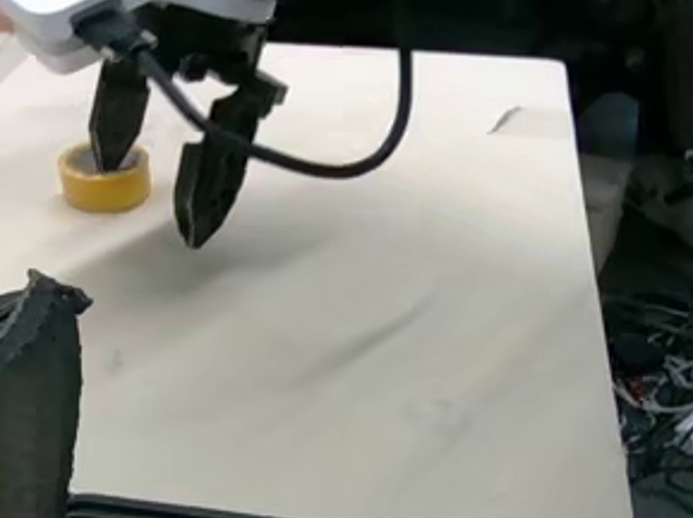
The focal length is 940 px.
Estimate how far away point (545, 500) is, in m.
0.326
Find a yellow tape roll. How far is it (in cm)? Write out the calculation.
Pixel: (89, 190)
Opposite edges: (61, 178), (149, 178)
Size in pixels = 149 - 61 = 88 px
Physical size: about 4.4 cm
Depth = focal length * physical size / size in pixels = 940 * 4.4 / 88 = 47.0 cm
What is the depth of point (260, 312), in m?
0.407
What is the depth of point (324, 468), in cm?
33.6
